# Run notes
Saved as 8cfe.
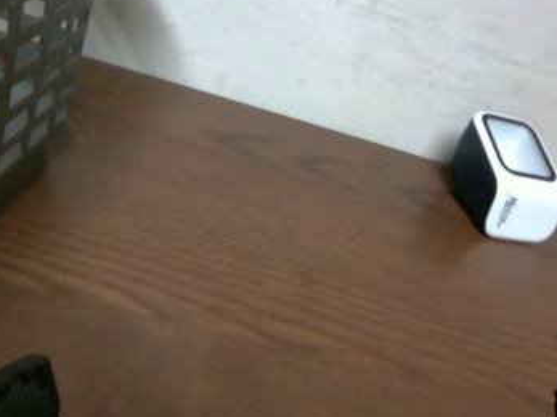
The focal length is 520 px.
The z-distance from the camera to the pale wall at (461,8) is 541 mm.
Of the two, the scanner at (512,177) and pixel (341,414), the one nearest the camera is pixel (341,414).
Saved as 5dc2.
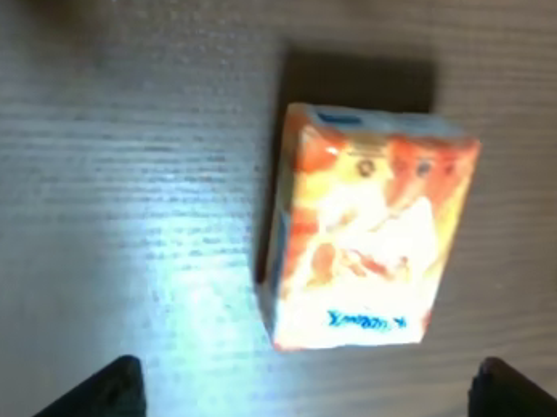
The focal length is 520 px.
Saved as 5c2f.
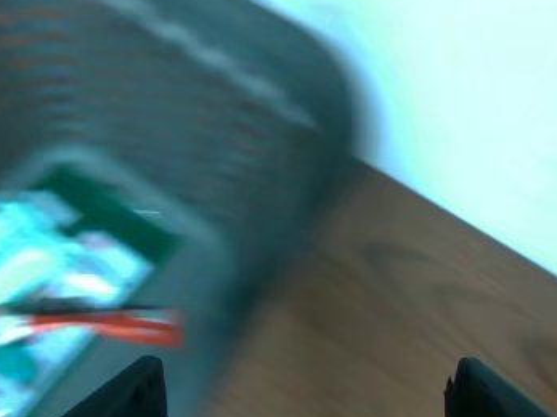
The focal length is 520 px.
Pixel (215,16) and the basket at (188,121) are 107 mm apart.
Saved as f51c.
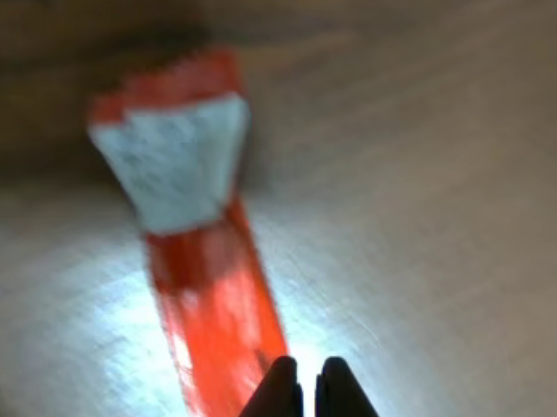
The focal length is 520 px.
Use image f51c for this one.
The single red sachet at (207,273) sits 130 mm from the camera.
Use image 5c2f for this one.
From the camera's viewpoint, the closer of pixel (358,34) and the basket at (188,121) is the basket at (188,121).
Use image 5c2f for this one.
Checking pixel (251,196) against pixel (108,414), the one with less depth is pixel (108,414).
